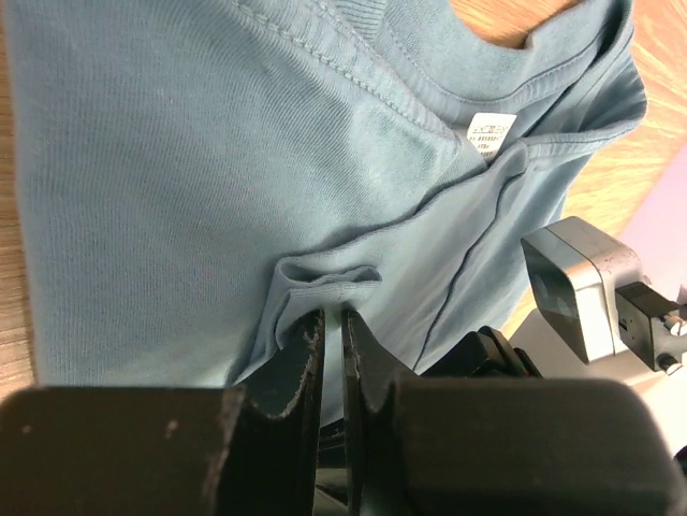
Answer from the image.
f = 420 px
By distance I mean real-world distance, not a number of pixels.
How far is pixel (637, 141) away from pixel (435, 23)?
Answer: roughly 31.9 centimeters
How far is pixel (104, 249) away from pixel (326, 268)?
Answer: roughly 6.4 centimeters
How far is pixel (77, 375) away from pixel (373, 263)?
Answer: roughly 9.1 centimeters
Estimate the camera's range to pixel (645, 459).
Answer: Its depth is about 3.1 centimeters.
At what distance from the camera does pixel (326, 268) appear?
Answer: Roughly 13.2 centimeters from the viewpoint.
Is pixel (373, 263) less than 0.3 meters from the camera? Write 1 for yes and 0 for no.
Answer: 1
